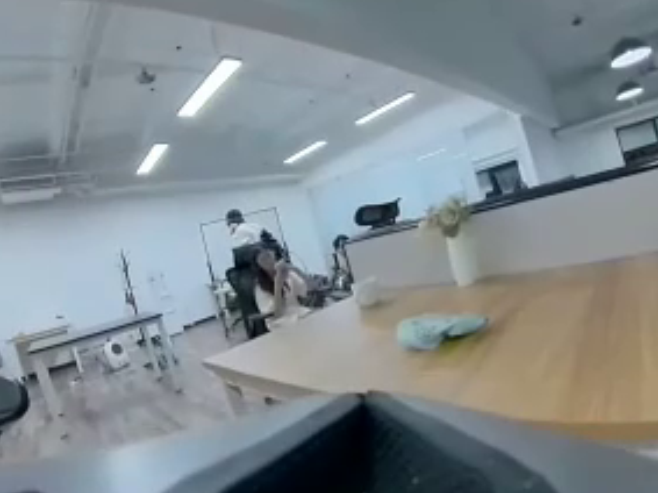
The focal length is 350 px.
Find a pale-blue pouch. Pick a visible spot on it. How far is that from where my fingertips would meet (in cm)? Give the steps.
Where the fingertips would meet: pixel (343, 383), depth ≈ 10.7 cm
Pale-blue pouch: pixel (438, 326), depth ≈ 69.0 cm
Forward = object depth - fingertip depth = 69.0 - 10.7 = 58.3 cm
Right of the fingertips ≈ 15.7 cm
Down from the fingertips ≈ 16.7 cm
Distance = √(forward² + right² + down²) = √(58.3² + 15.7² + 16.7²) = 62.6 cm
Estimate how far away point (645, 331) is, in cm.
45.6
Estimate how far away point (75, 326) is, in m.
4.211
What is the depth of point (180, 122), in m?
4.700
